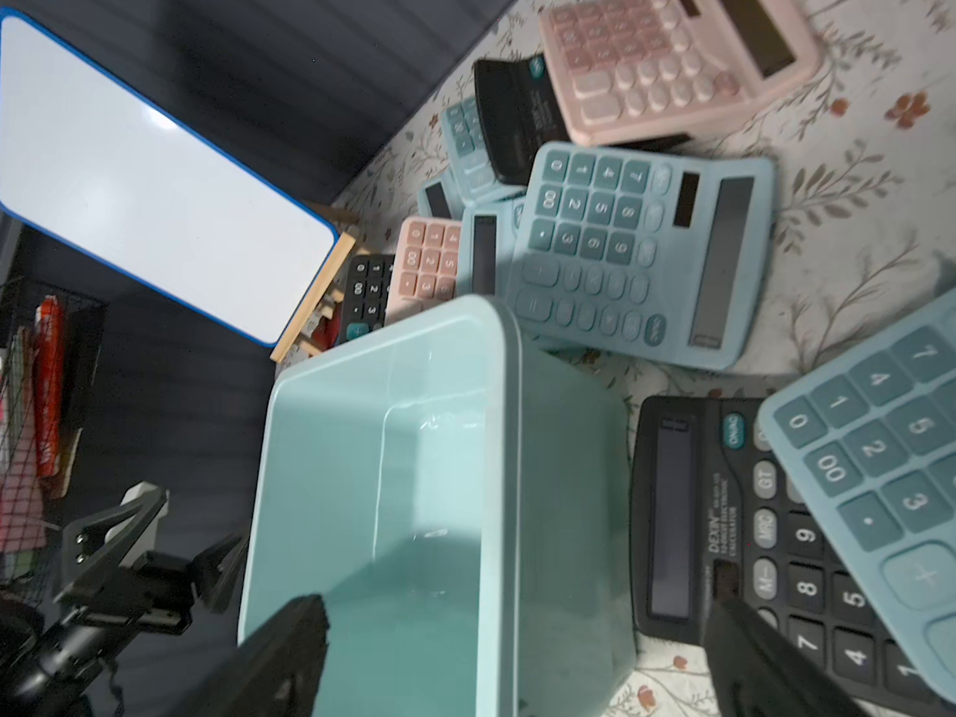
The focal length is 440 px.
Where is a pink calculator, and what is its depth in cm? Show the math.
Pixel: (662, 63)
Edges: (551, 75), (817, 47)
Span in the image = √((817 - 551)² + (75 - 47)²) = 267 px
Physical span ≈ 15.3 cm
Distance from the camera = focal length × physical span / span in the image = 440 × 15.3 / 267 = 25.2 cm
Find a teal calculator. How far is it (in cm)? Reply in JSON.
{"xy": [480, 187], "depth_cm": 34.7}
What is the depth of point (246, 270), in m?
0.498
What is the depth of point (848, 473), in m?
0.182
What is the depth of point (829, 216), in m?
0.241
